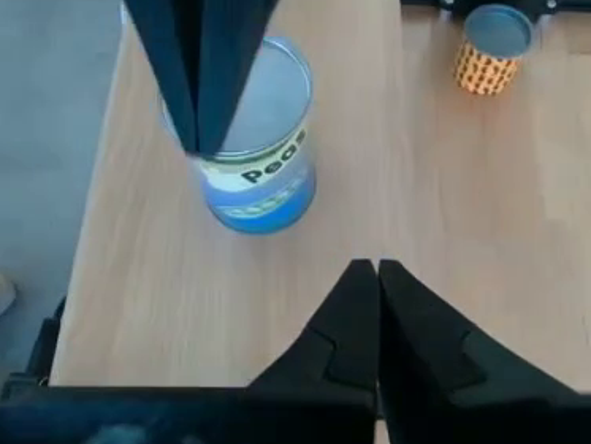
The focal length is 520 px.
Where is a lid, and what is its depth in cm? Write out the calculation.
Location: (496, 26)
Opposite edges: (465, 31), (533, 31)
Size in pixels = 533 - 465 = 68 px
Real size: about 6.4 cm
Distance = focal length * real size / size in pixels = 520 * 6.4 / 68 = 48.9 cm
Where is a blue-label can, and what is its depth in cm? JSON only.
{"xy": [257, 178], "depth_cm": 22.9}
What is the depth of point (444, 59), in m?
0.535
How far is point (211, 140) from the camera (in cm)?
15.1
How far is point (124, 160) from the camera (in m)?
0.319
